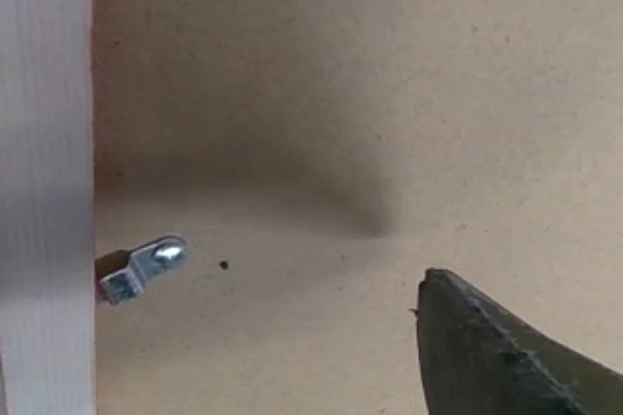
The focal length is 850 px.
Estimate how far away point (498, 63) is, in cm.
15.5
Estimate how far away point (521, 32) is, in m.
0.152
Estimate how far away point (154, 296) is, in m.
0.166
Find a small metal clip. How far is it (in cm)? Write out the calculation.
Pixel: (124, 268)
Endpoints: (96, 284), (186, 255)
Size in the image = sqrt((186 - 96)^2 + (284 - 255)^2) = 95 px
Physical size ≈ 1.7 cm
Depth = focal length * physical size / size in the image = 850 * 1.7 / 95 = 15.2 cm
